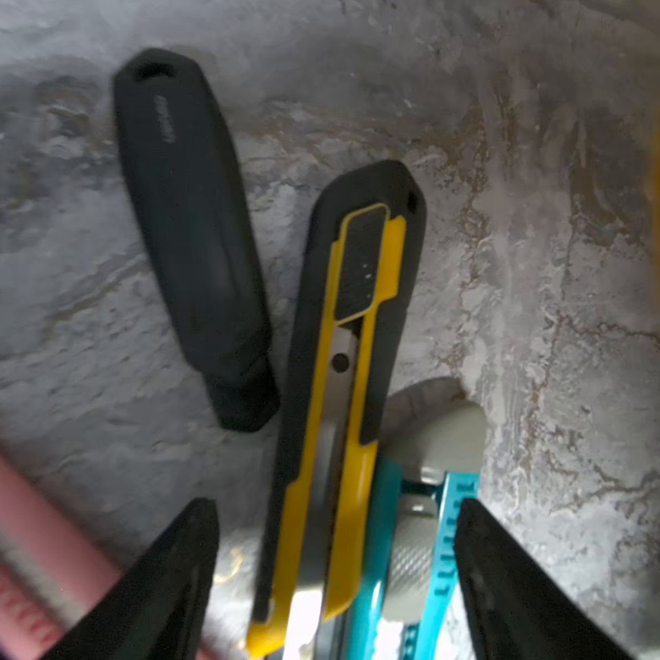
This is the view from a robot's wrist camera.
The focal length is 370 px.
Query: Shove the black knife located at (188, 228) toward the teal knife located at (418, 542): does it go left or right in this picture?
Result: right
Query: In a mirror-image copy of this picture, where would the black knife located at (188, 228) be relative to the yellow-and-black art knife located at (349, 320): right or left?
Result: right
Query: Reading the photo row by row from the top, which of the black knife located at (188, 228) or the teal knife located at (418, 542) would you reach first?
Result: the black knife
